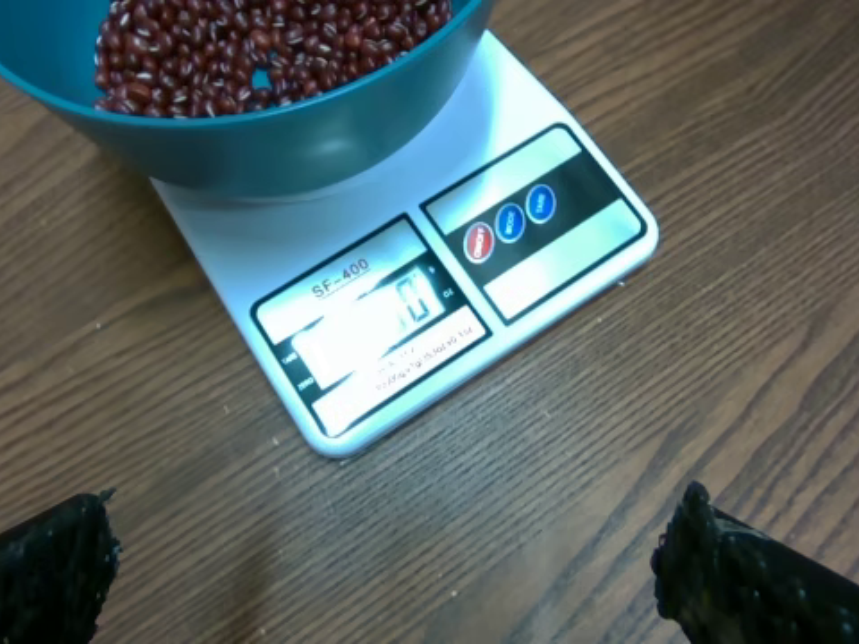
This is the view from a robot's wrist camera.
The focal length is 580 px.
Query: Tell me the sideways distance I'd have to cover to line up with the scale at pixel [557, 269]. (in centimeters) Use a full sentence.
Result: Measured left/right from the fingertips, the scale at pixel [557, 269] sits 5.9 centimeters to the right.
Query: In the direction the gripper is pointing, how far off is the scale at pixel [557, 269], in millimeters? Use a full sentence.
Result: Along where the gripper points, the separation between its tips and the scale at pixel [557, 269] is 128 millimeters.
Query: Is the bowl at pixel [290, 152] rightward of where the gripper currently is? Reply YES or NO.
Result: NO
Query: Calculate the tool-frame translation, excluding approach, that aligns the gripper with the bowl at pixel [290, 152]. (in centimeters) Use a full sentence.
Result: The alignment correction needed for the bowl at pixel [290, 152] in gripper coordinates is 2.7 centimeters to the left and 4.5 centimeters up.
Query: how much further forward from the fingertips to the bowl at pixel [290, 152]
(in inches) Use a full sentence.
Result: The approach-axis offset between the TCP and the bowl at pixel [290, 152] is 3.5 inches.
